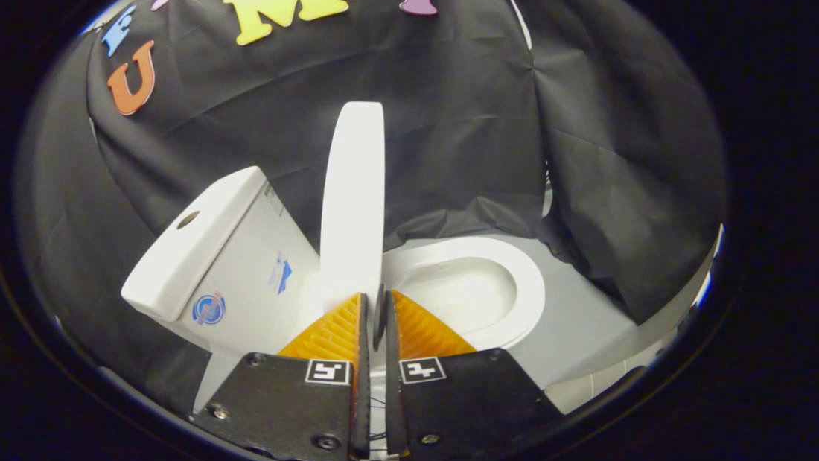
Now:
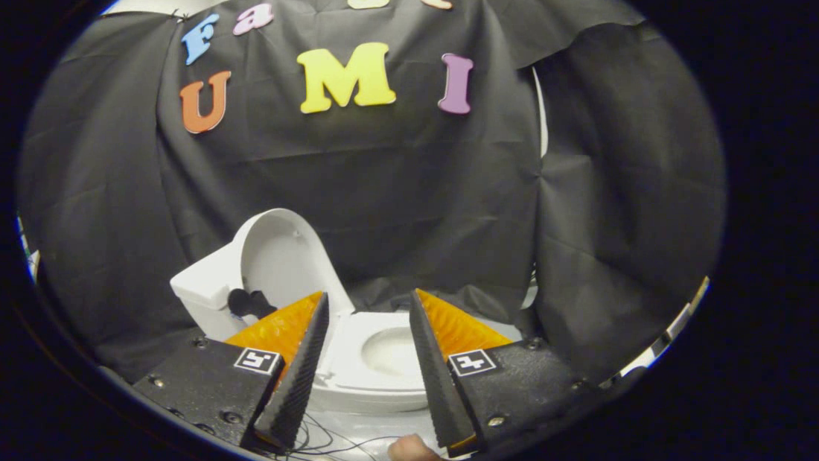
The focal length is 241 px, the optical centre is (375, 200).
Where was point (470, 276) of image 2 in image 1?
[477, 186]
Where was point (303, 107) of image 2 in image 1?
[240, 40]
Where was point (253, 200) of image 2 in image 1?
[212, 157]
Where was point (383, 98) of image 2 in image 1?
[333, 8]
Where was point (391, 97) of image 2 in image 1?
[342, 5]
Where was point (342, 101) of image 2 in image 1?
[284, 21]
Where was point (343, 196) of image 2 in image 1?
[311, 122]
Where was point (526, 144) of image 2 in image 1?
[508, 38]
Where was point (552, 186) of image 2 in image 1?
[549, 77]
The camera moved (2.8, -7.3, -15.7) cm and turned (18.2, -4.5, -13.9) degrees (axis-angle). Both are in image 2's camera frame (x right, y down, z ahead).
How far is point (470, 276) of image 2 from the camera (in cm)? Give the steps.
In image 1: (477, 186)
Lens distortion: too large to triangulate
Estimated depth ≈ 112.4 cm
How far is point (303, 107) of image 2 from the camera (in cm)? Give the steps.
In image 1: (240, 40)
Lens distortion: too large to triangulate
Estimated depth ≈ 90.3 cm
